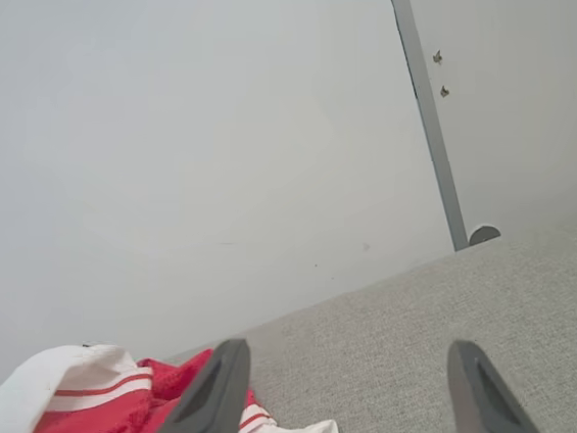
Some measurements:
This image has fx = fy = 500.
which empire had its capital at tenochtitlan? tenochtitlan was the capital of the aztec empire.
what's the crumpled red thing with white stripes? some cloth, maybe a garment
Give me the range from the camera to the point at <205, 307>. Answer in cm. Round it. 56
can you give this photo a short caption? a gripper reaches over a grey surface with a crumpled striped cloth lying by a pale wall.
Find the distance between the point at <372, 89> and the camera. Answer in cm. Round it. 51
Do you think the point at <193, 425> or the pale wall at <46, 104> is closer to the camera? point at <193, 425>
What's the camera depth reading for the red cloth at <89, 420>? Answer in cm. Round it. 25
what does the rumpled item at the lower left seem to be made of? soft fabric
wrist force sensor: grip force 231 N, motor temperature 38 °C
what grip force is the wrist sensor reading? 231 N
